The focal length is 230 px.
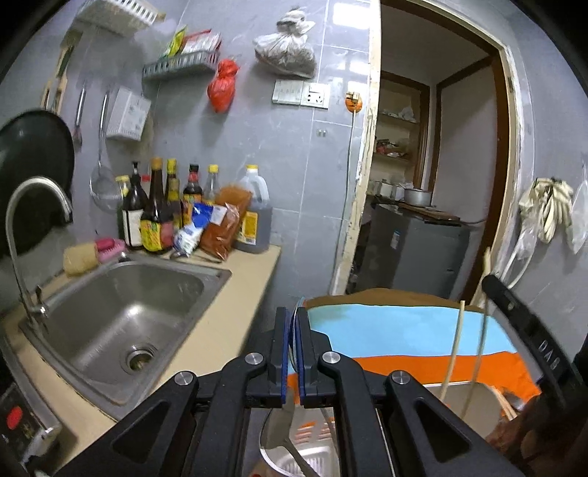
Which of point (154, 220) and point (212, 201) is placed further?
point (212, 201)

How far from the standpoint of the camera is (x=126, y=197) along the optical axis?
0.511 metres

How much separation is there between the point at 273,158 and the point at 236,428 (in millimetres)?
692

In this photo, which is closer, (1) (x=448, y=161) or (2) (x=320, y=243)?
(2) (x=320, y=243)

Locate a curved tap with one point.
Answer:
(10, 226)

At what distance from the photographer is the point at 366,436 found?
4.1 centimetres

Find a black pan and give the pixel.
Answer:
(31,172)

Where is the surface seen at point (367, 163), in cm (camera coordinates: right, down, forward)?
(24.3, -29.3, 64.3)

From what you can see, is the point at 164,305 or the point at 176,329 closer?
the point at 176,329

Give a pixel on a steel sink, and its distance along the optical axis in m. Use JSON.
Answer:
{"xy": [121, 312], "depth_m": 0.476}

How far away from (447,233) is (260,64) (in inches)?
47.15

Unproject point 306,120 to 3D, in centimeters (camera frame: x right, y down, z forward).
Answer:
(4.9, -40.7, 59.3)

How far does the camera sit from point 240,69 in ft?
1.761

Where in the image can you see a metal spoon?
(283, 437)

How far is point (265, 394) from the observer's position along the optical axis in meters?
0.061

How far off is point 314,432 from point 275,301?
2.212 ft

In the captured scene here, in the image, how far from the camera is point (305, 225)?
0.714m

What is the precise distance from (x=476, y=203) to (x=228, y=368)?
5.012ft

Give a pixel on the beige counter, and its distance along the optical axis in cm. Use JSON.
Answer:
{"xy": [235, 308], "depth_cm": 40.1}

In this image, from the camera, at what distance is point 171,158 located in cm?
65.8

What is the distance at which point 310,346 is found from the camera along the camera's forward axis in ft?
0.281

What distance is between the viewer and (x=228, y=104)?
0.547 metres

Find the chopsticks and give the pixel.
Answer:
(454,352)
